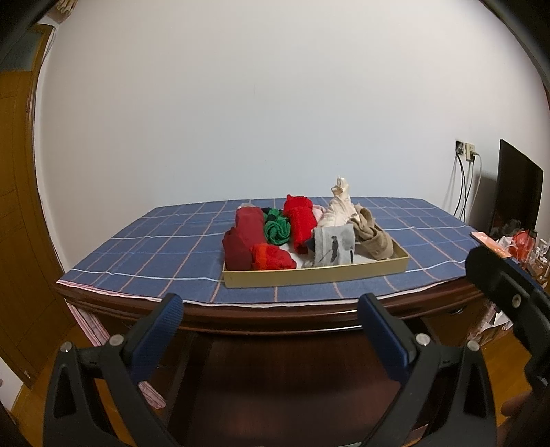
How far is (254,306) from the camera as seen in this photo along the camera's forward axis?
26.9 centimetres

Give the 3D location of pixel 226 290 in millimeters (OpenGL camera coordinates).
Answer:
(-63, -83, -304)

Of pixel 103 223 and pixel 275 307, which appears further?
pixel 103 223

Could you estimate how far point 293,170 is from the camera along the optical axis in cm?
77.9

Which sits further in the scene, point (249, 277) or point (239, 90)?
point (239, 90)

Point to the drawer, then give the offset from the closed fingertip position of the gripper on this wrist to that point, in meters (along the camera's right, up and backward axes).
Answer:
(315, 273), offset (0.067, -0.021, -0.167)

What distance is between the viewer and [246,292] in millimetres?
298

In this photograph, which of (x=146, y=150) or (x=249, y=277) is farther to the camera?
(x=146, y=150)

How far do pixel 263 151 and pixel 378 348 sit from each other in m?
0.775

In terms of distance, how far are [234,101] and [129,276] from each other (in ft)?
2.259

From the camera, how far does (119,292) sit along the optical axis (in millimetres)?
290

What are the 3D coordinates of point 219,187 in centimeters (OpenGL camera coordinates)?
(-19.9, 18.9, -81.7)

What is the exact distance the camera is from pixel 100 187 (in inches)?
32.68

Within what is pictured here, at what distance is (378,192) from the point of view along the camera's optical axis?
2.603ft

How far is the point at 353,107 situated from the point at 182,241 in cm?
75.8

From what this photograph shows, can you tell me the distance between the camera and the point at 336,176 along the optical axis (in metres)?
0.780

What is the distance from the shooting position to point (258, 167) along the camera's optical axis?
0.780 m

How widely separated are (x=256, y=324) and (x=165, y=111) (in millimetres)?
860
